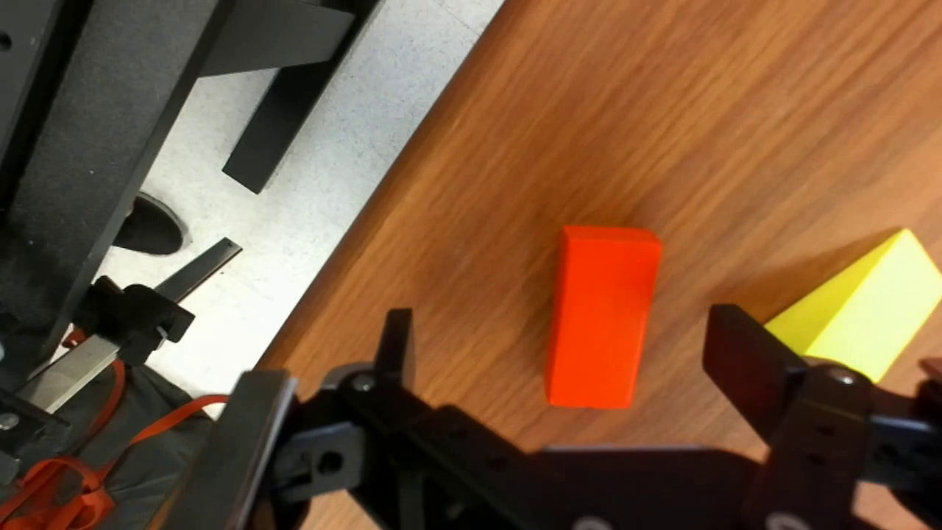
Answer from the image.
If this photo were printed mirror-reversed across a two-page spread, which page would the yellow wedge be on, right or left?

Left.

From the camera's viewpoint, on which side of the orange-red block located at (606, 323) is the yellow wedge not located: right or left?

Left.

